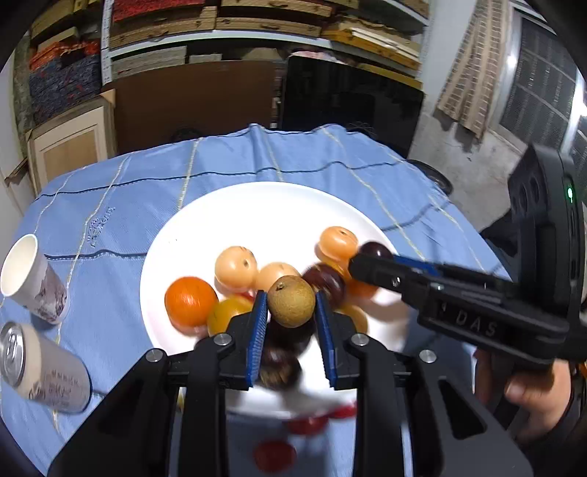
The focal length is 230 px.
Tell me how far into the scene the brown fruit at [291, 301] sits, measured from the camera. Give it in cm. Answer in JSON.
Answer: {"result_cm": 10.9}
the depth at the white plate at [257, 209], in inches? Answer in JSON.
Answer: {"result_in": 10.7}
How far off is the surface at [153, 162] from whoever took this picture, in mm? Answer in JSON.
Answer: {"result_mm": 349}
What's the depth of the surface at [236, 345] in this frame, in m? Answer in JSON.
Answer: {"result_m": 0.077}
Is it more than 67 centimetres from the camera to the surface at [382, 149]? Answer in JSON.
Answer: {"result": false}
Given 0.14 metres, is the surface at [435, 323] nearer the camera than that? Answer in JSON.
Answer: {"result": true}
